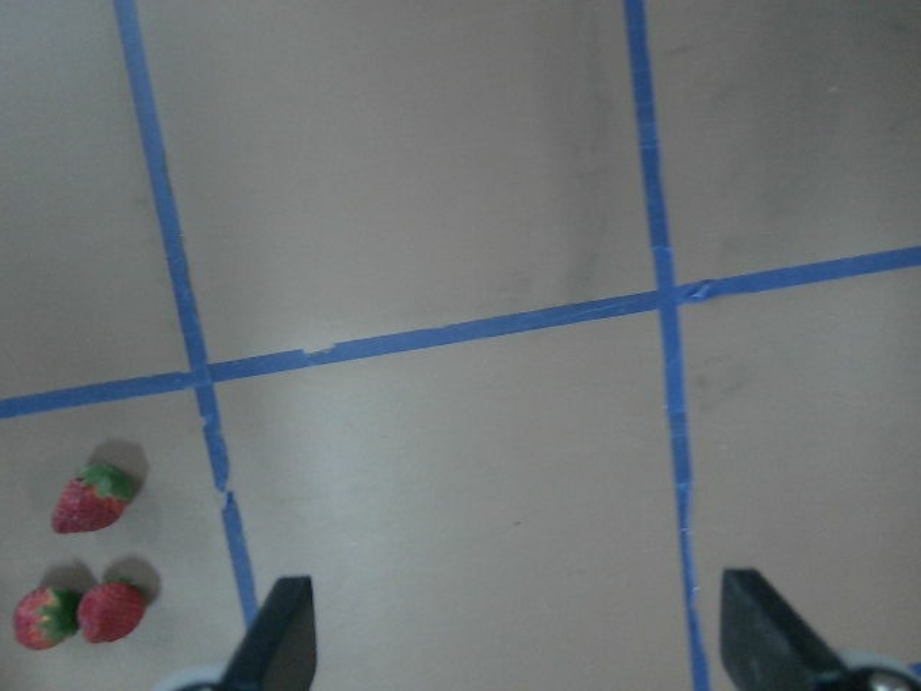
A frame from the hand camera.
fingertips to the strawberry located at 97,495 along approach axis - 163 millimeters
the strawberry located at 97,495 offset from gripper (L/R) - left 194 millimeters
